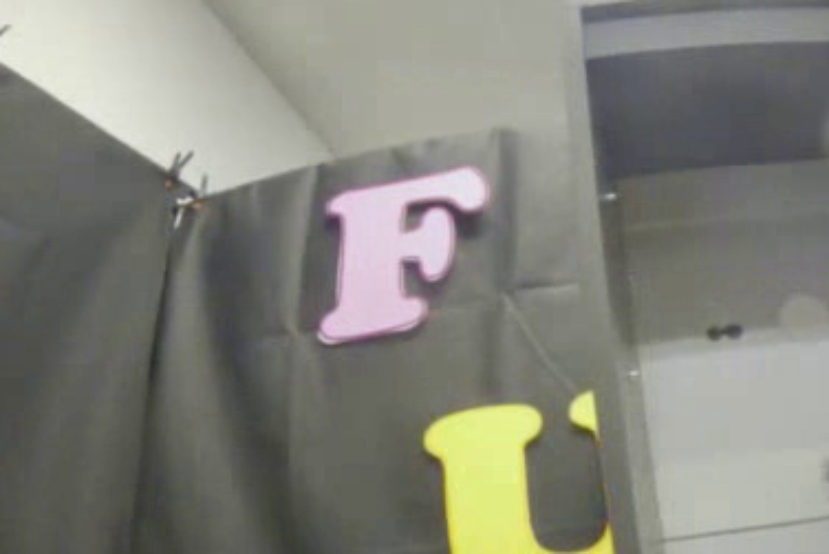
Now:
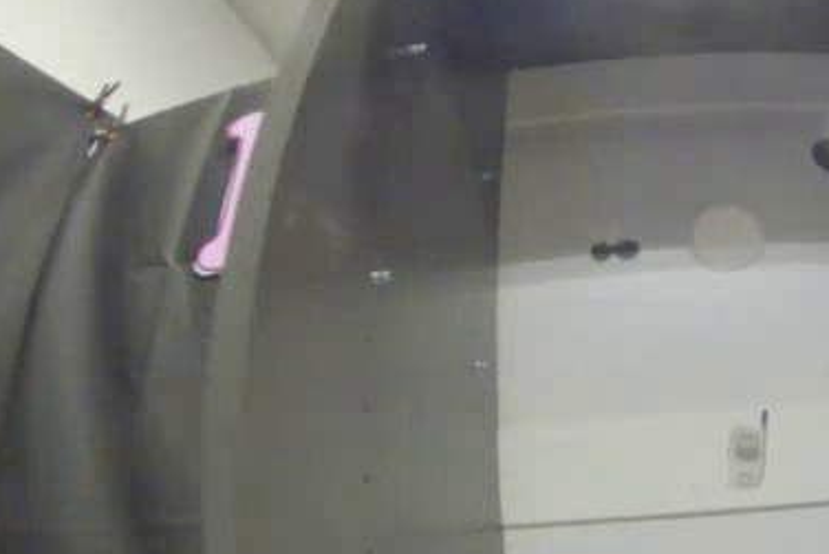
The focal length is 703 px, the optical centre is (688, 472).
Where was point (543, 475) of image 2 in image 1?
[689, 500]
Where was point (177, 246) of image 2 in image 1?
[296, 315]
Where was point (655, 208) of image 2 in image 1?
[750, 296]
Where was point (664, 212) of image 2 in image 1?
[757, 300]
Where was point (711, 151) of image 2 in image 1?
[783, 249]
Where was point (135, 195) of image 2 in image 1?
[241, 265]
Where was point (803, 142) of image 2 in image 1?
out of view
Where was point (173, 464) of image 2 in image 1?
[323, 508]
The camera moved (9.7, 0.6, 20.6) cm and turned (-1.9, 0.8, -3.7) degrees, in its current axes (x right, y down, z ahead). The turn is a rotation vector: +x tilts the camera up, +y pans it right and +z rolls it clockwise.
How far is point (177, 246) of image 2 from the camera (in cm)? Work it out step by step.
Same point in image 1: (296, 315)
Lens distortion: too large to triangulate
Depth ≈ 76.2 cm
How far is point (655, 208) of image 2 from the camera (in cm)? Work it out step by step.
Same point in image 1: (750, 296)
Lens distortion: too large to triangulate
Depth ≈ 53.3 cm
